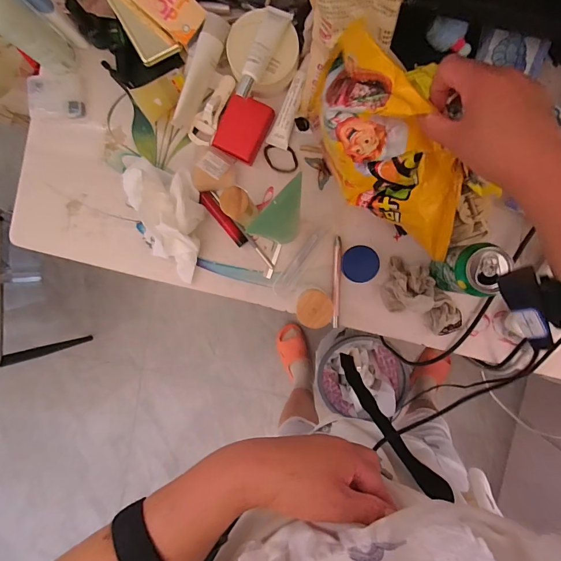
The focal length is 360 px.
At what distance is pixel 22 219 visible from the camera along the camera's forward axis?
56.4 centimetres

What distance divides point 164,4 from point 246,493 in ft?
1.902

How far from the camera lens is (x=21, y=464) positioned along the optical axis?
4.766ft

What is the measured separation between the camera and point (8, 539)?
148.9 cm

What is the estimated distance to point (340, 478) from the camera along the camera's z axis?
0.896ft

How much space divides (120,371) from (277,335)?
0.592 m

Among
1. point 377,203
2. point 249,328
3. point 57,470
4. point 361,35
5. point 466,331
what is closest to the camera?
point 361,35

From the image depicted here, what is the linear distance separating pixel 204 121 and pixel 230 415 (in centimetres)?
112.1

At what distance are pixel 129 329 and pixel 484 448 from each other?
4.414 feet

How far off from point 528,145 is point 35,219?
63.8cm

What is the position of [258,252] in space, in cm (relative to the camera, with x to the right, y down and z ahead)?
(-3.3, -4.2, 54.1)

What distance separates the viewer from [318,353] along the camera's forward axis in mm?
1076

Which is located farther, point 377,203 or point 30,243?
point 30,243

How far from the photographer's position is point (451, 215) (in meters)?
0.418

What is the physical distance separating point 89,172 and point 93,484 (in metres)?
1.446

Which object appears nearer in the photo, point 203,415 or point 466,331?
point 466,331

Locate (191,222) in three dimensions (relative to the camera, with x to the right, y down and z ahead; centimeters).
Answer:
(-13.0, -8.5, 52.9)

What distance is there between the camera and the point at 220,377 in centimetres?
132.7

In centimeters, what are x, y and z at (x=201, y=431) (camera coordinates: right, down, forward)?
(-30.2, 57.9, 137.8)

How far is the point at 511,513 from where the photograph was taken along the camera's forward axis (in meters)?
1.200

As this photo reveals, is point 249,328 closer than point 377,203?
No

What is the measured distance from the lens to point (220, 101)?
51.0 cm

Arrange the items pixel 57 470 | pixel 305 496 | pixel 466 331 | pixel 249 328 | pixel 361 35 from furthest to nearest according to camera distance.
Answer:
pixel 57 470 > pixel 249 328 > pixel 466 331 > pixel 361 35 > pixel 305 496
